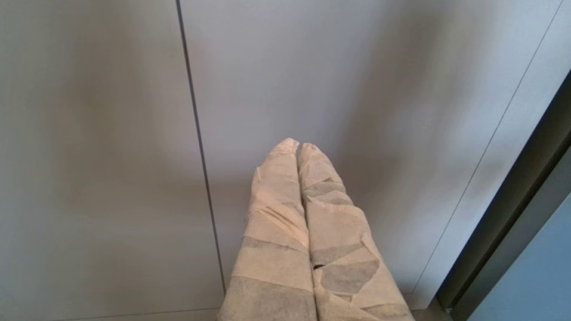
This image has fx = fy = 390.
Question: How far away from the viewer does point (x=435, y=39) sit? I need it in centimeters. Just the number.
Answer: 49.9

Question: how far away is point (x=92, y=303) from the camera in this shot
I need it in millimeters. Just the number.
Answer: 780

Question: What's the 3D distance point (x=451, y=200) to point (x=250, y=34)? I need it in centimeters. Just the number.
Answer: 50.0

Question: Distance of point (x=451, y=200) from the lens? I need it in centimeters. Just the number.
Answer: 73.6

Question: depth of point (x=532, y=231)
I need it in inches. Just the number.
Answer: 27.8

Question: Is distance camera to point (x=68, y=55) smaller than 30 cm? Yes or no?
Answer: No

